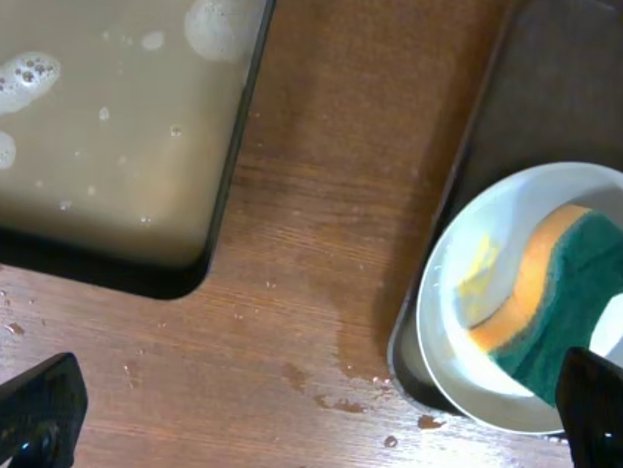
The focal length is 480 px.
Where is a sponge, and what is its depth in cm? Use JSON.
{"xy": [583, 263], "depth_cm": 29.6}
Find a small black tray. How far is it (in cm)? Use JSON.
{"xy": [594, 31], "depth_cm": 30.4}
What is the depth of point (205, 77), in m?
0.28
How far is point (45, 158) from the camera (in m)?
0.28
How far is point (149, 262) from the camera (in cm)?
29.7
